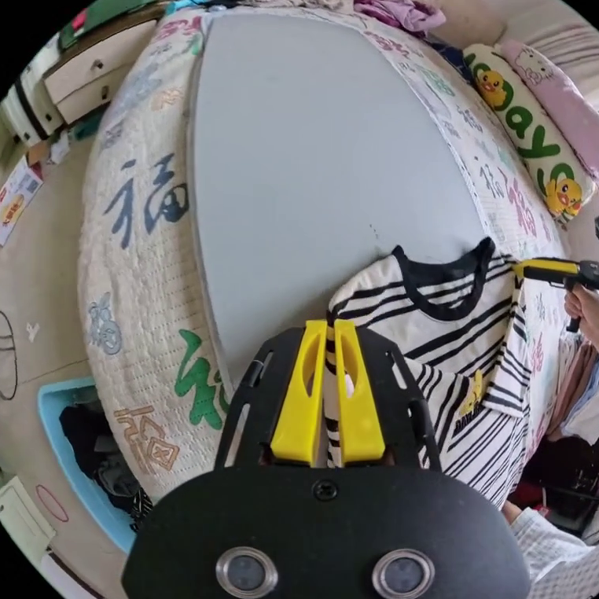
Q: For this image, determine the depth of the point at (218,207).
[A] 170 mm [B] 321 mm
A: [A] 170 mm
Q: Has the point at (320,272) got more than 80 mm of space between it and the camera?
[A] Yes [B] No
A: [A] Yes
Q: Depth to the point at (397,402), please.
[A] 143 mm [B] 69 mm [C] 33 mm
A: [B] 69 mm
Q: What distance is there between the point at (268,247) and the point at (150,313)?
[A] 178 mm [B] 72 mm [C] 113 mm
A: [C] 113 mm
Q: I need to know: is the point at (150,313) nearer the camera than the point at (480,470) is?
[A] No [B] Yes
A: [B] Yes
